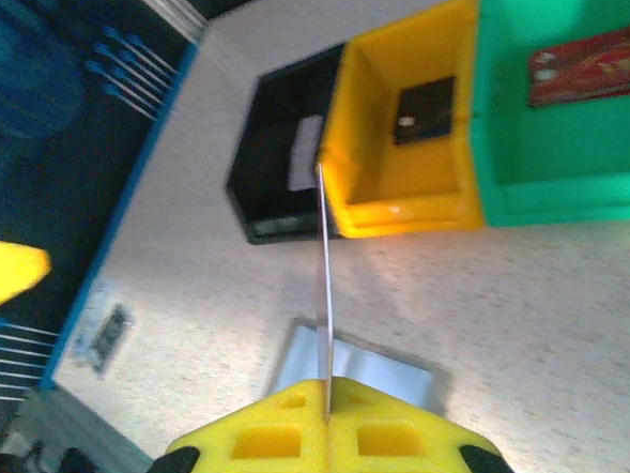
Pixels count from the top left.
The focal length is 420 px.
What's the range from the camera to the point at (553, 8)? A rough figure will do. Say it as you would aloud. Thirty centimetres.
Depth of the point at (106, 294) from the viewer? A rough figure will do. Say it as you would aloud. Sixty-four centimetres.
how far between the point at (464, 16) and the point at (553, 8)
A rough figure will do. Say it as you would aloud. Six centimetres.
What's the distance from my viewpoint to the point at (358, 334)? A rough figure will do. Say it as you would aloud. Thirty-five centimetres.
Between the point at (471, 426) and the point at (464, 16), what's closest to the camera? The point at (471, 426).
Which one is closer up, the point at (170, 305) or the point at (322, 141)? The point at (322, 141).
